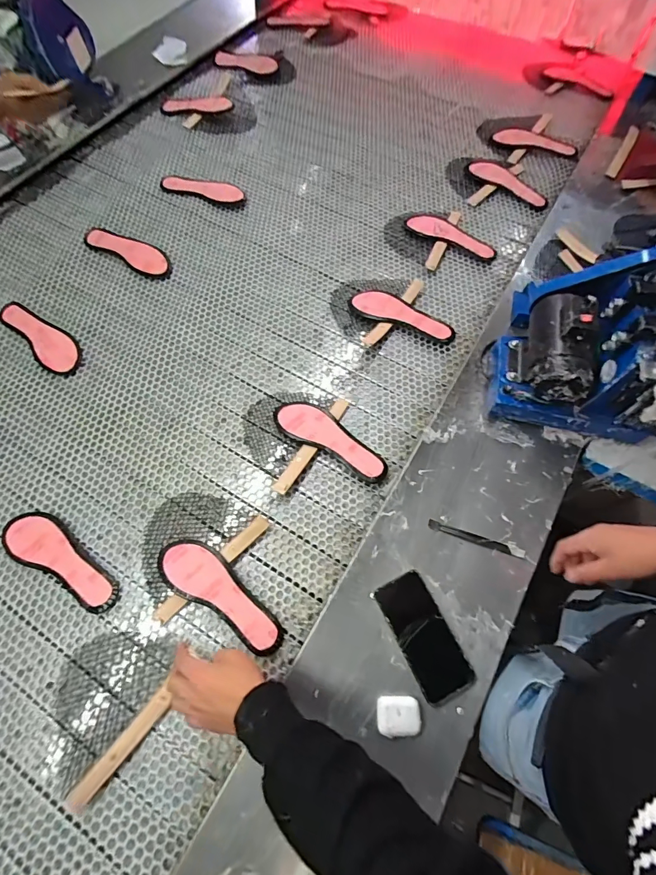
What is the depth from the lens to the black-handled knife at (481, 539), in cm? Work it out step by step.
Edge pixels: (428, 523), (522, 555)
Physical size parallel to the image plane: about 15.9 cm
Size in pixels = sqrt((522 - 428)^2 + (555 - 523)^2) = 99 px
Focal length: about 400 px
Distance from the camera = focal length * physical size / size in pixels = 400 * 15.9 / 99 = 64.2 cm
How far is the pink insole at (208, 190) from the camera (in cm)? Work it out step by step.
Edge pixels: (161, 182), (245, 197)
Physical size parallel to the image plane: about 22.0 cm
Size in pixels = sqrt((245 - 161)^2 + (197 - 182)^2) = 85 px
Distance from the camera = focal length * physical size / size in pixels = 400 * 22.0 / 85 = 103.5 cm
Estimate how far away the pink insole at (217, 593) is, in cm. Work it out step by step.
Edge pixels: (164, 547), (283, 640)
Physical size parallel to the image plane: about 23.7 cm
Size in pixels = sqrt((283 - 164)^2 + (640 - 547)^2) = 151 px
Distance from the camera = focal length * physical size / size in pixels = 400 * 23.7 / 151 = 62.8 cm
